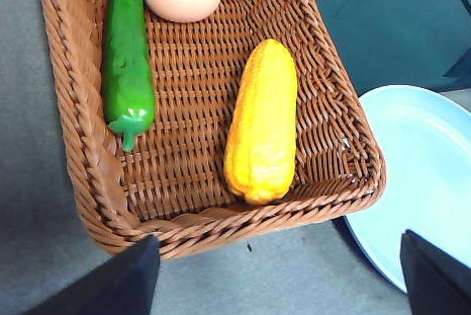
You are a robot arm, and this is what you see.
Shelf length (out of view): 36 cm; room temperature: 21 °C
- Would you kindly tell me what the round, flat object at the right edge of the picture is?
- It looks like a light blue plate.
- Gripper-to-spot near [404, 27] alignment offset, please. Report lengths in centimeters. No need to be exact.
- right: 14 cm, then up: 0 cm
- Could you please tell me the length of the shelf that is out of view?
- 36 cm
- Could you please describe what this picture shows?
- A brown woven basket holding a yellow ear of corn, a long green pepper and a partly visible round, pale object sits on a grey surface beside a light blue plate, with dark gripper fingers at the bottom corners.
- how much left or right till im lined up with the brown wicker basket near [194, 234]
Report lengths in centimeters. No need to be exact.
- left: 5 cm
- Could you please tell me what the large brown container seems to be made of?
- It seems to be made of woven wicker or a wicker-like material.
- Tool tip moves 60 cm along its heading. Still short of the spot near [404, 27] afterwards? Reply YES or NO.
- NO
